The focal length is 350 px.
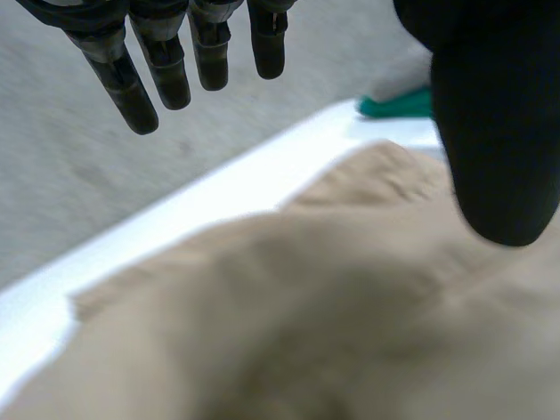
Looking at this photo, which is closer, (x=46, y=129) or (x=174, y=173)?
(x=46, y=129)

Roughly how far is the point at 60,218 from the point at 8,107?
0.189m

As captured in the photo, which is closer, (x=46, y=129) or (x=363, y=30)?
(x=46, y=129)

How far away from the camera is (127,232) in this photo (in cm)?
58.8

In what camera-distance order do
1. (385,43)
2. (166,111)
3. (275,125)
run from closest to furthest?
(166,111) < (275,125) < (385,43)

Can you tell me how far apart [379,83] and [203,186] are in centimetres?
36.6

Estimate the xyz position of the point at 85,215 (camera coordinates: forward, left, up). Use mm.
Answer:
(619, 347, -10)

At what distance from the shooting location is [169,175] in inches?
27.56

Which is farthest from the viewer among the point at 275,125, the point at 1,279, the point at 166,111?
the point at 275,125

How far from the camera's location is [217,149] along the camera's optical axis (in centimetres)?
75.3

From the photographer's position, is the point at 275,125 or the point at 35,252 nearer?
the point at 35,252

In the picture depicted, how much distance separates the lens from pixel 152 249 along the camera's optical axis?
471 mm

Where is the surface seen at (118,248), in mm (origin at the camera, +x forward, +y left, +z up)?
(529, 245, -59)

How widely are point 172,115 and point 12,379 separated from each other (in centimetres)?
50.4

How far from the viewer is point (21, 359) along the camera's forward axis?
0.343 metres

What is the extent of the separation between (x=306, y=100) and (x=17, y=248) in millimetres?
676

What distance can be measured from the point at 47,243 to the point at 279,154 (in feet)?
1.430

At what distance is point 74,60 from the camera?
1.894 feet

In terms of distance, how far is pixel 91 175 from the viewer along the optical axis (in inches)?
24.27

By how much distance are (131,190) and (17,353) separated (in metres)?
0.355

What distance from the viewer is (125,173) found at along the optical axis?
25.58 inches

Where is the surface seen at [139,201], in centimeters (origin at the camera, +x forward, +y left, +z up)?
(67.2, 27.1, 1.6)

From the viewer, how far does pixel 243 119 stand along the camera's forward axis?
2.560 feet
